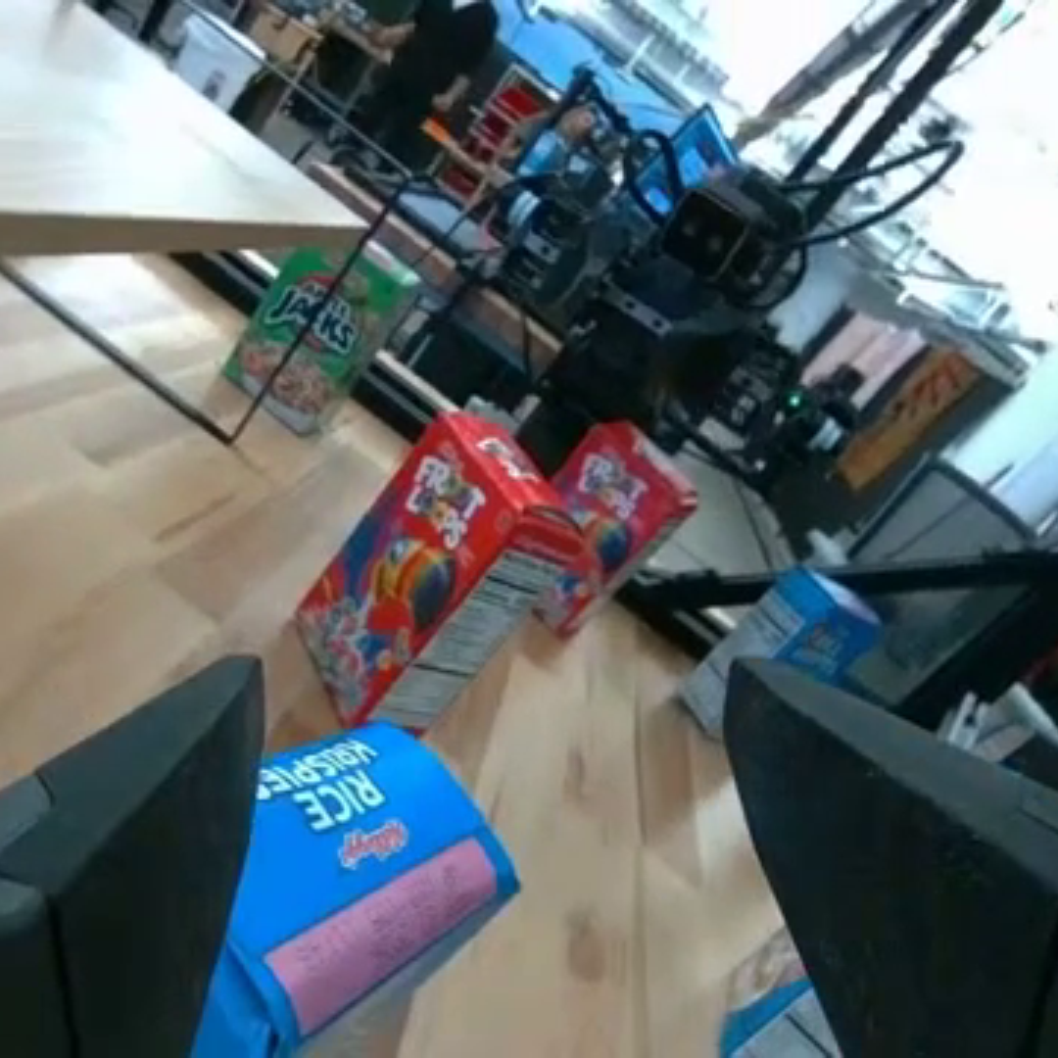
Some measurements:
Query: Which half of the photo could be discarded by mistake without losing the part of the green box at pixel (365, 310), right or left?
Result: right
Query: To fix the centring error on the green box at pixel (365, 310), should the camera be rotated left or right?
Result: left
